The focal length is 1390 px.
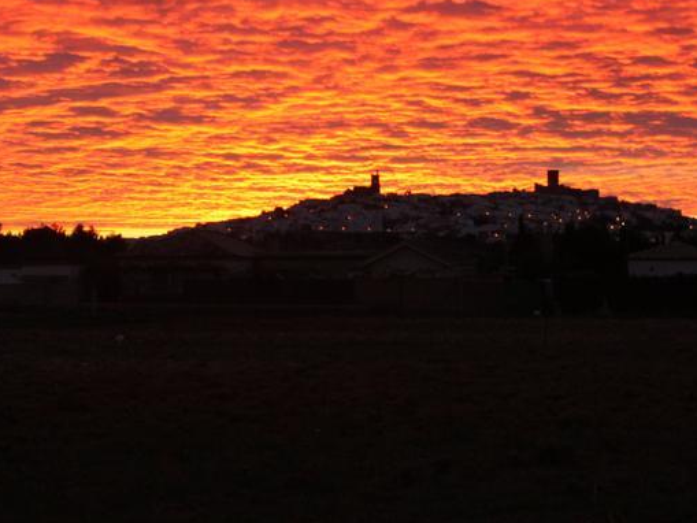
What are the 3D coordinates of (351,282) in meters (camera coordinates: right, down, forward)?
(0.14, 1.04, 68.50)

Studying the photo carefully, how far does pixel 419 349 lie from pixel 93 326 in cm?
1738

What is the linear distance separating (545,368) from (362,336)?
15.2 meters

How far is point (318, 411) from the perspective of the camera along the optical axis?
20.7 m

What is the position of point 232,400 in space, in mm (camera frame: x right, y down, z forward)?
(-1850, 2211, 22359)

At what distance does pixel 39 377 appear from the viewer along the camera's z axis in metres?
27.0

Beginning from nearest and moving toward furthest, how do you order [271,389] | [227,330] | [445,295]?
1. [271,389]
2. [227,330]
3. [445,295]

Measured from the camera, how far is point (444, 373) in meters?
27.8

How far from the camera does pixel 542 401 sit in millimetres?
22085

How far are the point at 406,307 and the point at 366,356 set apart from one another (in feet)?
103

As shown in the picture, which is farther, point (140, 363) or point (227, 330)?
point (227, 330)

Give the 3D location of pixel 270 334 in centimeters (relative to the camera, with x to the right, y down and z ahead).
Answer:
(-248, 233, 4460)

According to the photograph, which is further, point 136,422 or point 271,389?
point 271,389

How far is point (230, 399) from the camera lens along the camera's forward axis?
22.5 m

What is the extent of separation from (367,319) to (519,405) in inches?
1379

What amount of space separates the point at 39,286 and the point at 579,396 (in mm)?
53942

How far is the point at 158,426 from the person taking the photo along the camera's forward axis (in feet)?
62.7

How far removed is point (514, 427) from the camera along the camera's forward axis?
1890 cm

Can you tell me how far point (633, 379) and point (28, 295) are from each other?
167 ft

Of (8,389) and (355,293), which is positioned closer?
(8,389)

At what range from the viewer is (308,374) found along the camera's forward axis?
2756cm

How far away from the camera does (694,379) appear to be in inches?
1024

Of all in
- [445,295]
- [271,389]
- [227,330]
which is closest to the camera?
[271,389]
